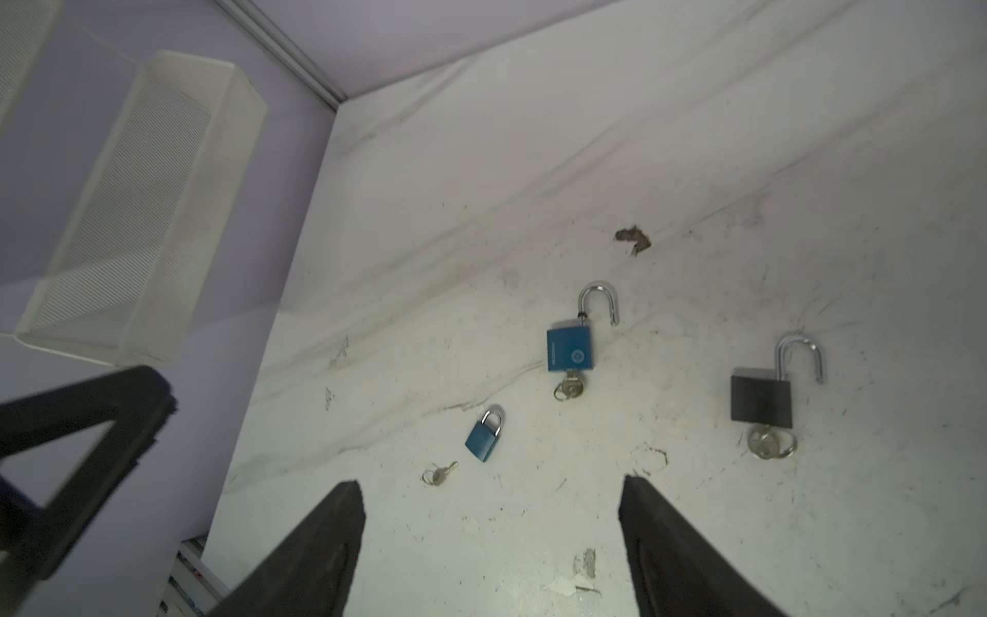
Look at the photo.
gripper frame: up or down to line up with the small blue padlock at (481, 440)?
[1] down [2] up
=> 1
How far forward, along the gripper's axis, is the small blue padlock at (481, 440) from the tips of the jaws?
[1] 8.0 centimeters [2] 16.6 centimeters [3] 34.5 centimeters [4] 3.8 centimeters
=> 2
